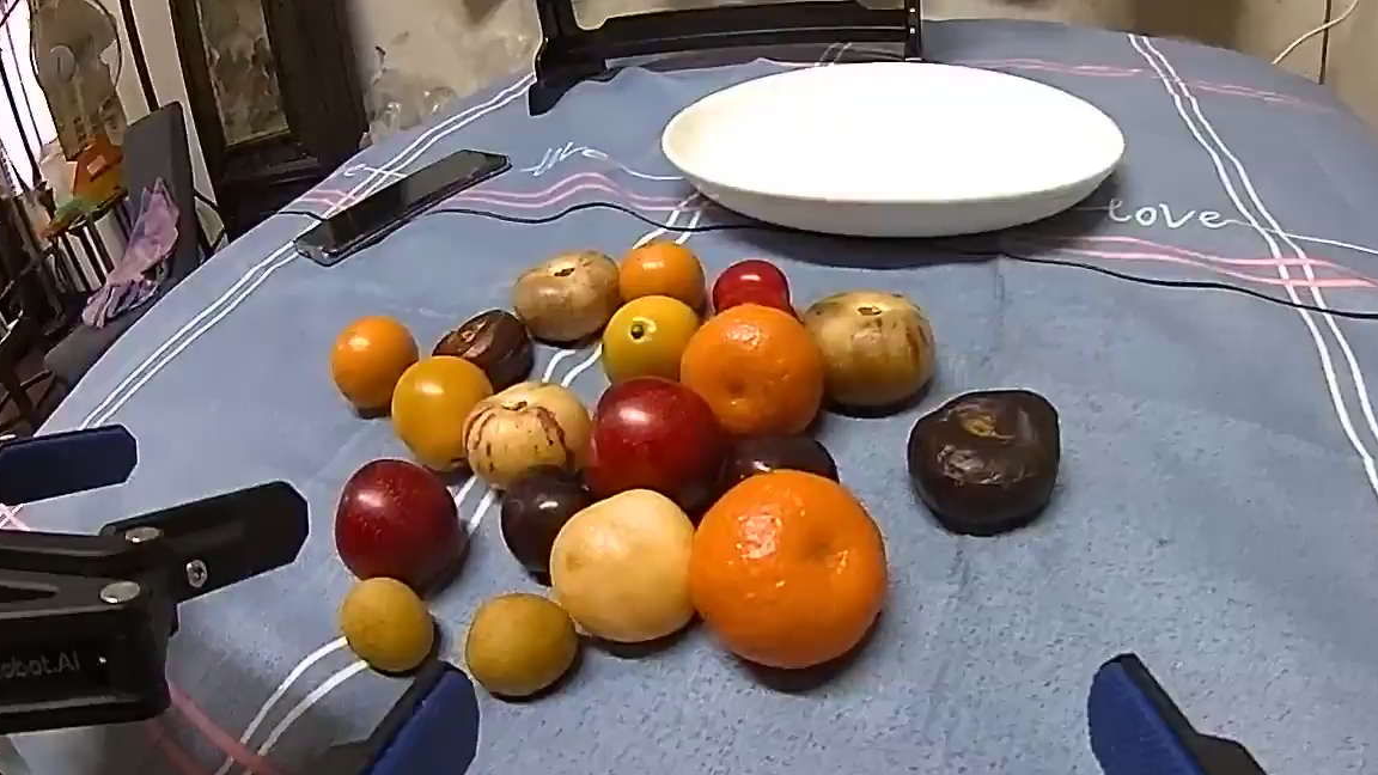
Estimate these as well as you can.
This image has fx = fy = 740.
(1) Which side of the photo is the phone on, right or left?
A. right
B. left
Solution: B
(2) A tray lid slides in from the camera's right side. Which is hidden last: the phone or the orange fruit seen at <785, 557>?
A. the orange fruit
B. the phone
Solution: B
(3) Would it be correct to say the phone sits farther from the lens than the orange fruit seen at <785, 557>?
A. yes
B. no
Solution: A
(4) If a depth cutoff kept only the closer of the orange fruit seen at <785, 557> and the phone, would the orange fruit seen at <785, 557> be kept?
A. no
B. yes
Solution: B
